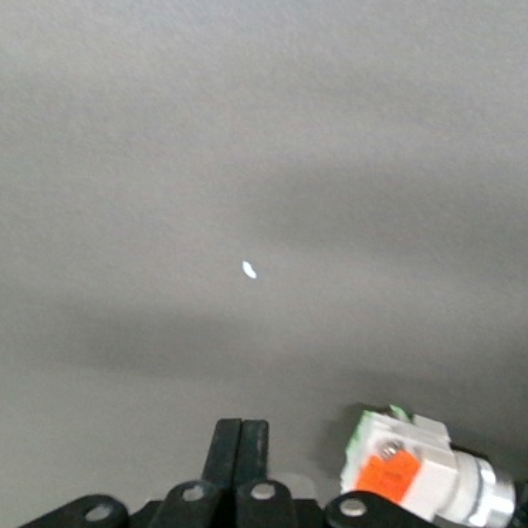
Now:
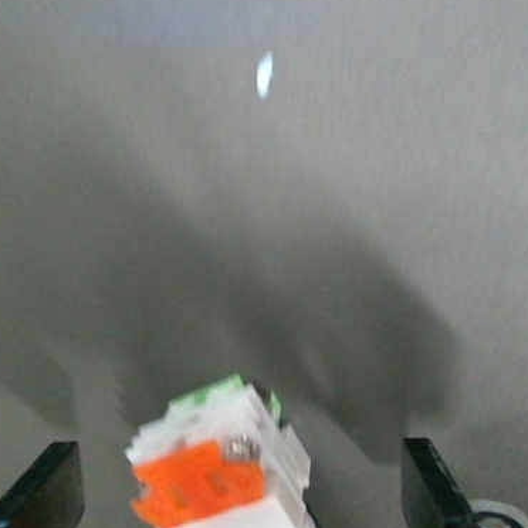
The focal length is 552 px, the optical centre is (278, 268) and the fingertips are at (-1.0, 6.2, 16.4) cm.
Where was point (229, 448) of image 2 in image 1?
[383, 452]
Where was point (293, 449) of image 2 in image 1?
[425, 426]
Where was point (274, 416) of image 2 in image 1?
[401, 417]
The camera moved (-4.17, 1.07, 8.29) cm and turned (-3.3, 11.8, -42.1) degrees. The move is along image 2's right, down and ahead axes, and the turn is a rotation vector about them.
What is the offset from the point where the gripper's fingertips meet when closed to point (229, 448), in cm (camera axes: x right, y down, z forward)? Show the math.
Match in image 1: (383, 452)
Lens distortion: small
Corrected for the turn = (383, 452) rotated by (3.3, -11.8, 42.1) degrees = (140, 404)
Shift in x = 140 − 229 = -89 px
Pixels from centre = 140 − 278 = -138 px
Depth = (focal length × move right − pixels from centre × move ahead) ÷ shift = (552 × (-4.17) − (-138) × 8.29) ÷ (-89) = (-2301.84 − (-1144.02)) ÷ (-89) = -1157.82 ÷ (-89) = 13.0 cm
Right of the camera = (x − centre x) × depth ÷ focal length = (229 − 278) × 13.0 ÷ 552 = -1.2 cm
Down from the camera = (y − centre y) × depth ÷ focal length = (448 − 268) × 13.0 ÷ 552 = 4.2 cm
Offset = (right, down, depth) − fingertips = (-1.2, 4.2, 13.0) − (-1.0, 6.2, 16.4) = (-0.2, -2.0, -3.4) cm
Between the fingers? no
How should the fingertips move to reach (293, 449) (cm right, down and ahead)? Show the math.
Match in image 1: (425, 426)
Lens distortion: small
Corrected for the turn = (425, 426) rotated by (3.3, -11.8, 42.1) degrees = (189, 410)
Shift in x = 189 − 293 = -104 px
Pixels from centre = 189 − 278 = -89 px
Depth = (focal length × move right − pixels from centre × move ahead) ÷ shift = (552 × (-4.17) − (-89) × 8.29) ÷ (-104) = (-2301.84 − (-737.81)) ÷ (-104) = -1564.03 ÷ (-104) = 15.0 cm
Right of the camera = (x − centre x) × depth ÷ focal length = (293 − 278) × 15.0 ÷ 552 = 0.4 cm
Down from the camera = (y − centre y) × depth ÷ focal length = (449 − 268) × 15.0 ÷ 552 = 4.9 cm
Offset = (right, down, depth) − fingertips = (0.4, 4.9, 15.0) − (-1.0, 6.2, 16.4) = (1.4, -1.3, -1.4) cm
Between the fingers? maybe
